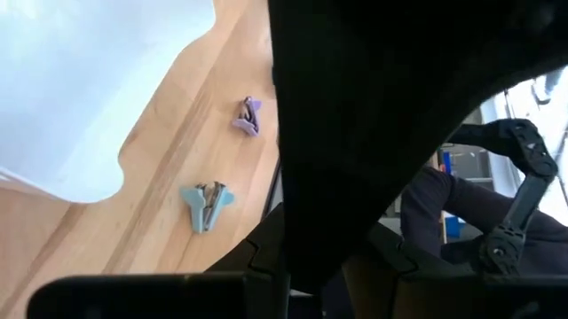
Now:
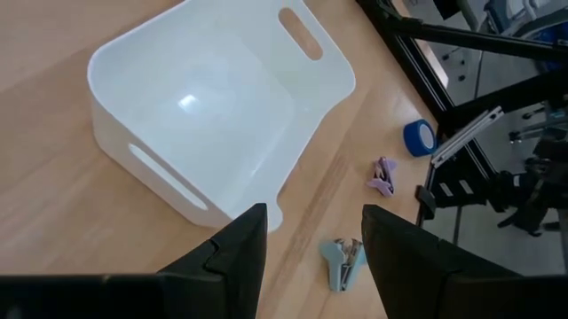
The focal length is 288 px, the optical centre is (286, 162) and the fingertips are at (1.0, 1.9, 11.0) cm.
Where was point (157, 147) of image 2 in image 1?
out of view
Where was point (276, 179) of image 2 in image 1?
[117, 135]
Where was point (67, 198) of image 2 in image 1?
out of view
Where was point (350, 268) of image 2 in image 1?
[212, 210]
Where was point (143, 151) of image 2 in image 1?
out of view
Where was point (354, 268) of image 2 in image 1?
[216, 208]
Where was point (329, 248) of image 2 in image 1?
[190, 194]
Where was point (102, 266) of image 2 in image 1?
out of view
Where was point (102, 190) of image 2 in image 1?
out of view
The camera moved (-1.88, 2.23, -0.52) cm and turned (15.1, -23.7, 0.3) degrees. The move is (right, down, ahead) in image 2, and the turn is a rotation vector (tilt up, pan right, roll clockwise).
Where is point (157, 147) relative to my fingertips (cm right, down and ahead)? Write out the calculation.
Match in image 1: out of view, so can't triangulate
Depth by eye ≈ 22.5 cm
Right of the camera = (x − centre x) × depth ÷ focal length = (157 − 286) × 22.5 ÷ 288 = -10.1 cm
Down from the camera = (y − centre y) × depth ÷ focal length = (147 − 162) × 22.5 ÷ 288 = -1.2 cm
From the fingertips = (right, down, depth) − fingertips = (-10.1, -1.2, 22.5) − (1.0, 1.9, 11.0) = (-11.1, -3.1, 11.5) cm
Between the fingers? no
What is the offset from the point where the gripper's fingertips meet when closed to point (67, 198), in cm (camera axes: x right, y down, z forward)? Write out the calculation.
Match in image 1: out of view, so can't triangulate
Depth by eye ≈ 18.3 cm
Right of the camera ≈ -14.1 cm
Down from the camera ≈ 2.3 cm
From the fingertips = (right, down, depth) − fingertips = (-14.1, 2.3, 18.3) − (1.0, 1.9, 11.0) = (-15.1, 0.4, 7.3) cm
Between the fingers? no
